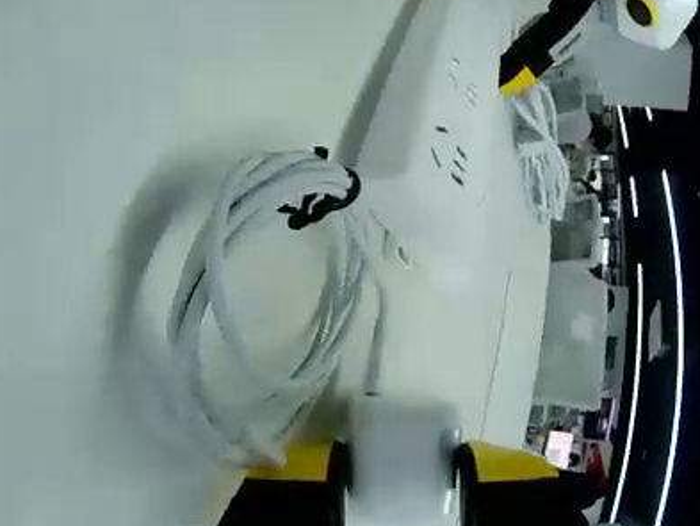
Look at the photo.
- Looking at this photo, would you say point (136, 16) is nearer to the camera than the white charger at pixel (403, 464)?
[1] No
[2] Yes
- [2]
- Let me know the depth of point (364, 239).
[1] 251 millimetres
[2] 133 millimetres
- [2]
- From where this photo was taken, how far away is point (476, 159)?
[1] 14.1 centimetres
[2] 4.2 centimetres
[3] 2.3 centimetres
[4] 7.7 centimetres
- [1]
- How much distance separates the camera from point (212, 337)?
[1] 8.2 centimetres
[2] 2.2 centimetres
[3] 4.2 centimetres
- [1]
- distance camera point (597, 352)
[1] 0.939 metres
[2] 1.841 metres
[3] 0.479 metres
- [1]
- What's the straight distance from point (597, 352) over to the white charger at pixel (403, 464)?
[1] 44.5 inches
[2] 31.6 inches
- [1]
